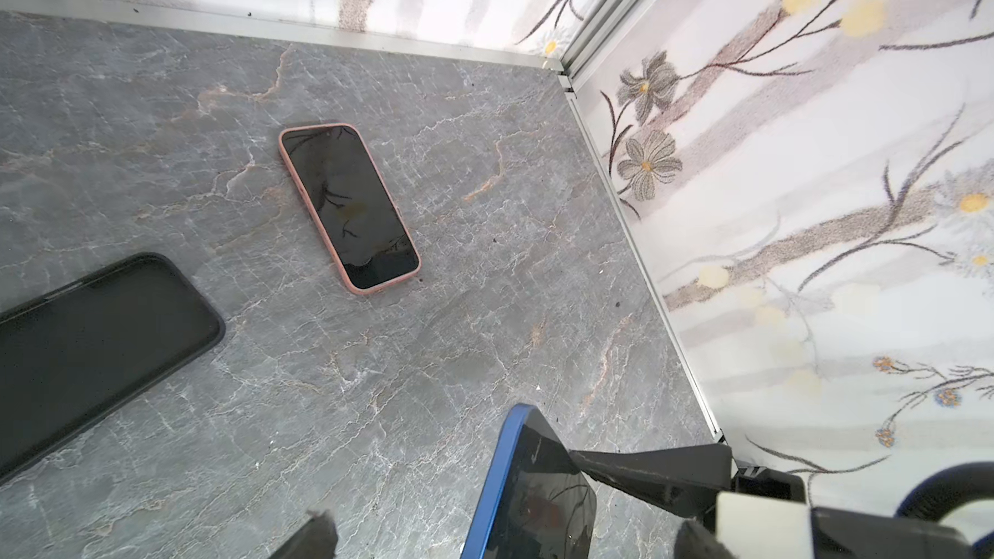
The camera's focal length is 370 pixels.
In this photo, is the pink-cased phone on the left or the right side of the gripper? left
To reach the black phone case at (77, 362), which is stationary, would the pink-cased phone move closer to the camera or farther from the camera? closer
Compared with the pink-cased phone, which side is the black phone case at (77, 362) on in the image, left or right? left
